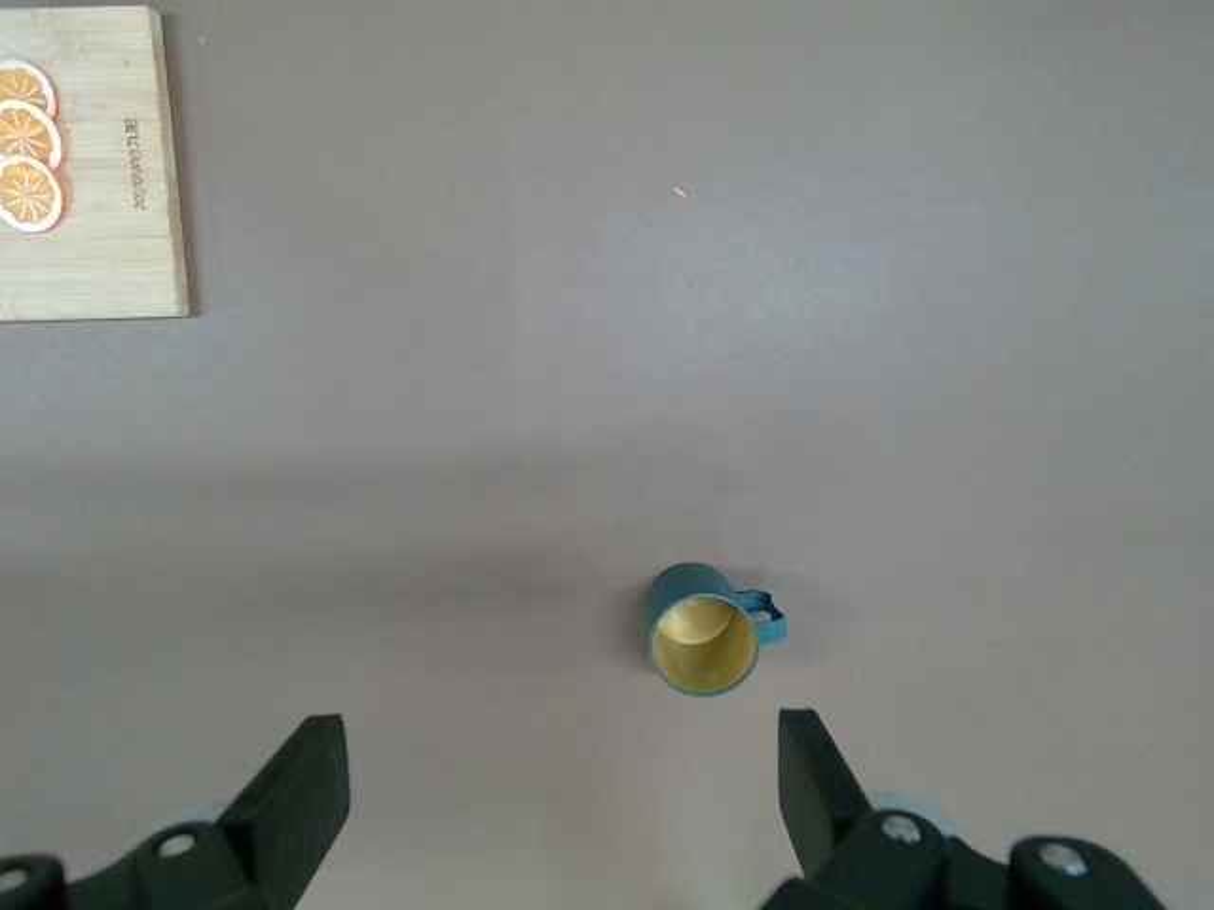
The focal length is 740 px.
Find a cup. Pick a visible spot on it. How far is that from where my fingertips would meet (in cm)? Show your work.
Where the fingertips would meet: at (563, 725), depth ≈ 16.4 cm
Cup: at (710, 626), depth ≈ 63.4 cm
Ahead = object depth − fingertip depth = 63.4 − 16.4 = 47.0 cm
Right of the fingertips ≈ 9.6 cm
Down from the fingertips ≈ 8.6 cm
Distance = √(ahead² + right² + down²) = √(47.0² + 9.6² + 8.6²) = 48.7 cm
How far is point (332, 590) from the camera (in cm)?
64.6
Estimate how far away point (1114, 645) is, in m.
0.636
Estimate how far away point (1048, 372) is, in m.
0.606
